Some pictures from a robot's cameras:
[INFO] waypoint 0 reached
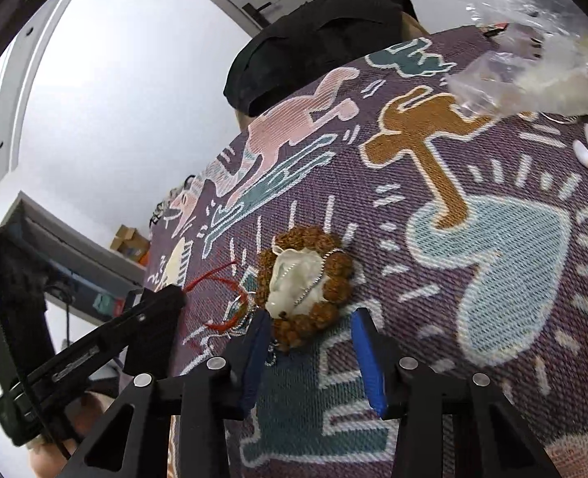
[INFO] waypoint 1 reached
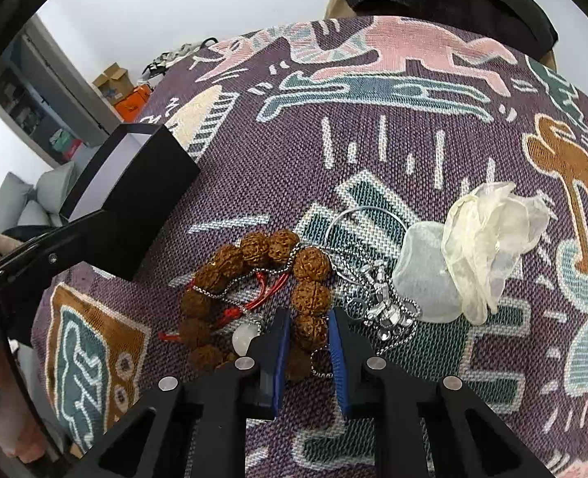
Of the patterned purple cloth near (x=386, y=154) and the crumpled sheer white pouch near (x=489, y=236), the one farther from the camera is the patterned purple cloth.
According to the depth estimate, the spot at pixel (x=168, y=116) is 0.285m from the camera.
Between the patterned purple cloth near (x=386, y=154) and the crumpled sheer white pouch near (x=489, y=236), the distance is 0.092m.
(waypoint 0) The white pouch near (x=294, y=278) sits 0.184m from the camera.
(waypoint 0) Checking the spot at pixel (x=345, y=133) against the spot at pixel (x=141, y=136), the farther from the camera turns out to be the spot at pixel (x=141, y=136).
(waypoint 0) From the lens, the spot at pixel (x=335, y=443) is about 0.110m away.
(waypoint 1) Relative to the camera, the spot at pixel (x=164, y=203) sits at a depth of 0.187m.
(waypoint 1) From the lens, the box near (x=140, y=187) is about 0.161m away.
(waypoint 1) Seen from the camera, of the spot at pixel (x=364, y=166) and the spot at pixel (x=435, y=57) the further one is the spot at pixel (x=435, y=57).
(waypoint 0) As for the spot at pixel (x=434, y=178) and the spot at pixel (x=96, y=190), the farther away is the spot at pixel (x=96, y=190).
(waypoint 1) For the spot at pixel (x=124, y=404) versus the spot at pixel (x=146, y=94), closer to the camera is the spot at pixel (x=124, y=404).
